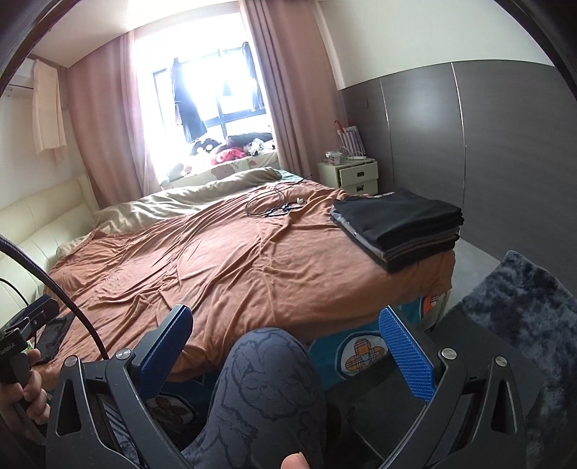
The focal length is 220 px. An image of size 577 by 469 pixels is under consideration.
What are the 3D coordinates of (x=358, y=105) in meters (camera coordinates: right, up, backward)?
(0.761, 1.412, -1.986)

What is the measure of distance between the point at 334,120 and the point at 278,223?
1.881 metres

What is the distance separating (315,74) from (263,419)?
8.645 ft

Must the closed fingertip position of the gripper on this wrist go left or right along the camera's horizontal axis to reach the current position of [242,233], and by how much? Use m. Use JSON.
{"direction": "left", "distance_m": 0.157}

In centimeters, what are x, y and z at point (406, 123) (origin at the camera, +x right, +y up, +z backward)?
(105.4, 101.8, -158.0)

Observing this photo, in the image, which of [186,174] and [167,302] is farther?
[186,174]

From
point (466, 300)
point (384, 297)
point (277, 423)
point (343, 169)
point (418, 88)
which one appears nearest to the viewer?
point (277, 423)

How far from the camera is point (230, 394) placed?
0.259m

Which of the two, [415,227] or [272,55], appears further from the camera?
[272,55]

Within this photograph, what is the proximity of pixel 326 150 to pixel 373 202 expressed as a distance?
176.8cm

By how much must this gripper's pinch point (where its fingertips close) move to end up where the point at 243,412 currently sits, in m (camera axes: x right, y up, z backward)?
(-0.056, -0.187, -0.101)

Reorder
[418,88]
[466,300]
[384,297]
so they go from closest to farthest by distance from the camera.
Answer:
[384,297] → [466,300] → [418,88]

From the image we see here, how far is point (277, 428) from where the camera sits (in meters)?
0.216

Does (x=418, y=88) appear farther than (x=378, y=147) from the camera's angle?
No

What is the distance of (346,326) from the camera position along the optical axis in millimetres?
454

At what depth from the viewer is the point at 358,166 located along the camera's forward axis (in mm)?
1974

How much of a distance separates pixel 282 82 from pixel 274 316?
2.166 m

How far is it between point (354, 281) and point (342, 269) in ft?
0.171

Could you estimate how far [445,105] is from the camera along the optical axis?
114.7cm

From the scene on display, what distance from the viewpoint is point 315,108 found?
2.037 meters

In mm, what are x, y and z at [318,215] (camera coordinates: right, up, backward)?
(130, 98, -870)

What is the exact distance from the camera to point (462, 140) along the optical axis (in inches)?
45.83

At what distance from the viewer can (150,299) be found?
538mm

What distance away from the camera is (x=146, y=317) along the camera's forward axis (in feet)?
1.567

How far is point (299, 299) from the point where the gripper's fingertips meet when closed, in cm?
34.5

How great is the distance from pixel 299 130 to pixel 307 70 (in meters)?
0.709

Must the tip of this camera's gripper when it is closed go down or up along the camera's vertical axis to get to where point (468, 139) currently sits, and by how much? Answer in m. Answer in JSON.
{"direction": "up", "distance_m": 0.766}
